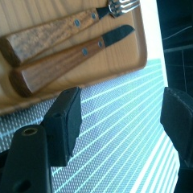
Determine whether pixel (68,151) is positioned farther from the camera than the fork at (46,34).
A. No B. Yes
A
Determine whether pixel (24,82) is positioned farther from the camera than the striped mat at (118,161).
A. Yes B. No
B
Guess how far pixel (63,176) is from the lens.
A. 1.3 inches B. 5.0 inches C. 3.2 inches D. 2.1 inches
B
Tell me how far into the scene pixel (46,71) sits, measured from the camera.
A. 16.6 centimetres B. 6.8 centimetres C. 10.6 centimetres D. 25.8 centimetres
C
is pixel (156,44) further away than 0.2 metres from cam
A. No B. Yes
B
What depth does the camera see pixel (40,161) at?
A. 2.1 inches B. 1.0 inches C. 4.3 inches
A
